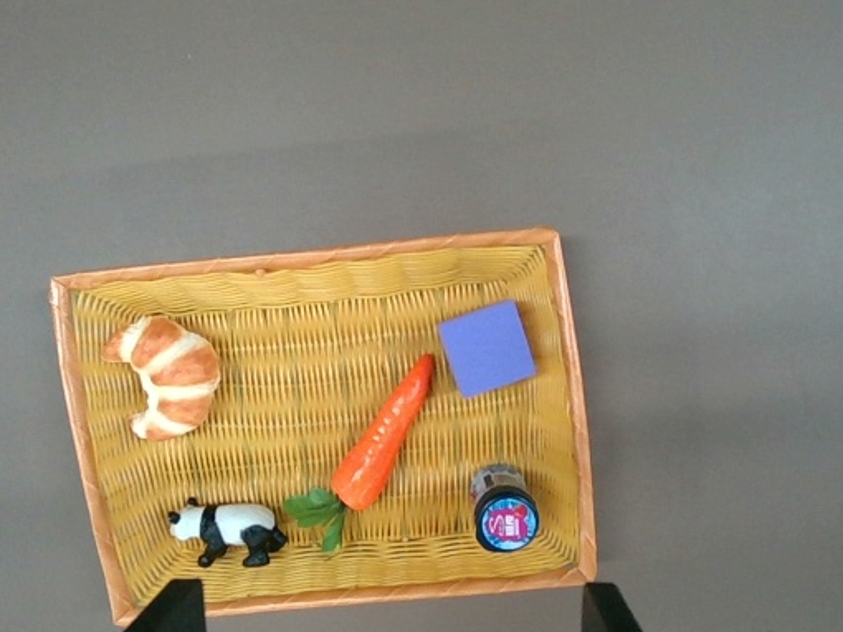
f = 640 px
The length of the basket @ x=316, y=333 is about 40cm.
The range from the camera to the panda @ x=238, y=523 is 54cm.
The physical width of the basket @ x=316, y=333 comes out to 28cm.
